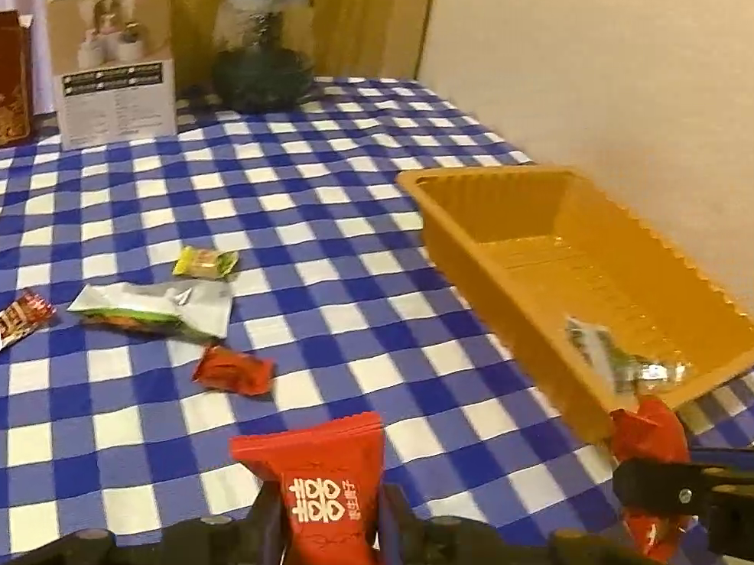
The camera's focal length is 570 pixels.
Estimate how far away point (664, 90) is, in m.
0.46
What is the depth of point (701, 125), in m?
0.43
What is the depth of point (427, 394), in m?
0.36
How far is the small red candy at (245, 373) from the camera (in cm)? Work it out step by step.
True span ≈ 4.7 cm
Endpoints: (197, 363), (273, 379)
Span in the image = sqrt((273 - 197)^2 + (379 - 363)^2) = 78 px
Distance from the camera = focal length * true span / span in the image = 570 * 4.7 / 78 = 34.3 cm
